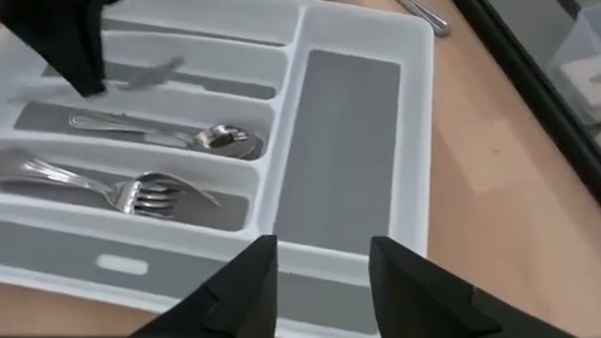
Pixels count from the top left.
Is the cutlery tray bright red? No, the cutlery tray is white with grey compartment bottoms.
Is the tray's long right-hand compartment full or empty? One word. Empty
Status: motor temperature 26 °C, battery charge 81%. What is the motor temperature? The motor temperature is 26 °C.
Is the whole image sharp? No, the image is somewhat soft, with motion blur near the upper left.
Is the distance from the camera to the spot at (424,229) smaller than the distance from the camera to the spoon located at (216,137)? (yes/no) yes
Pick the nearer of the spot at (146,231) and the spot at (449,199). spot at (146,231)
